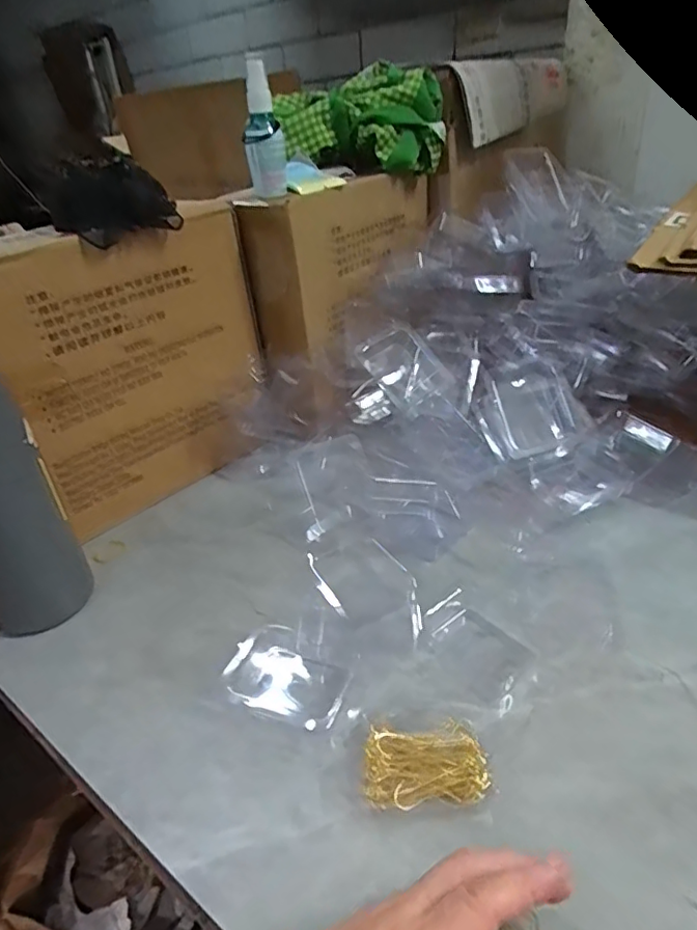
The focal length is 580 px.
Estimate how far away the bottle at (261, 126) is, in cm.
56.8
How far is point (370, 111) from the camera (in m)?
0.65
